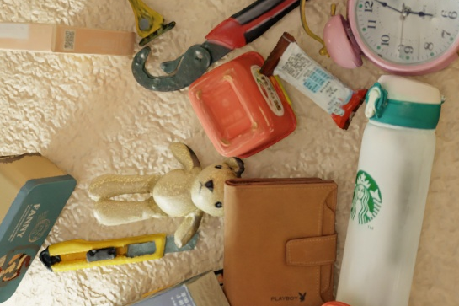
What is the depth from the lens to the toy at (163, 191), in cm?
76.0
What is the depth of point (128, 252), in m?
0.802
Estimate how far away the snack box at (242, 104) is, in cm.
72.4
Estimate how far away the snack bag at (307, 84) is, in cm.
71.3
